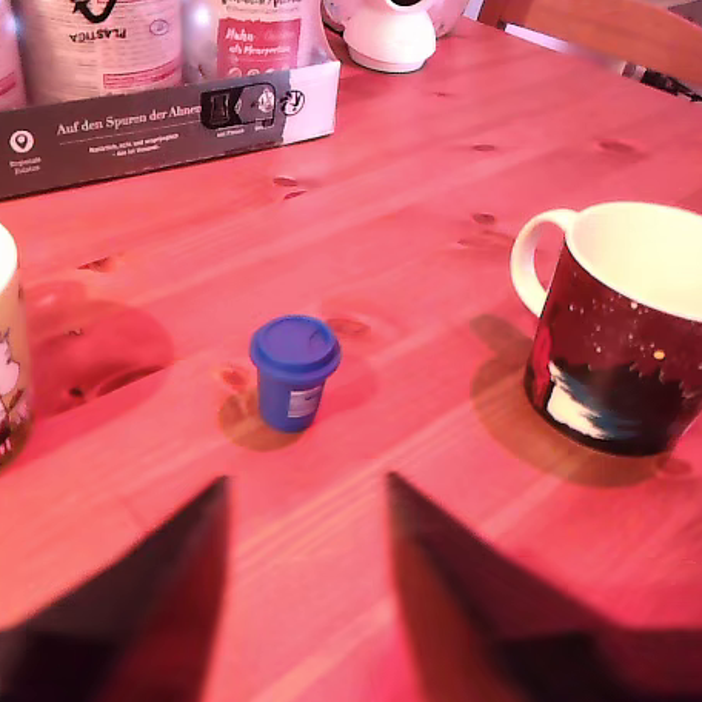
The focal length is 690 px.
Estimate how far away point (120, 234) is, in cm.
39.3
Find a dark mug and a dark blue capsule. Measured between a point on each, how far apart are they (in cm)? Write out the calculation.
Dark mug: pixel (645, 328), depth ≈ 24.8 cm
Dark blue capsule: pixel (294, 368), depth ≈ 26.2 cm
Difference across the image ≈ 12.5 cm
Depth difference = 26.2 − 24.8 = 1.4 cm
Straight-line distance = √(difference across the image² + depth difference²) = √(12.5² + 1.4²) = 12.6 cm
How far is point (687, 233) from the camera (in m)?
0.292
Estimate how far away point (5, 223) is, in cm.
39.2
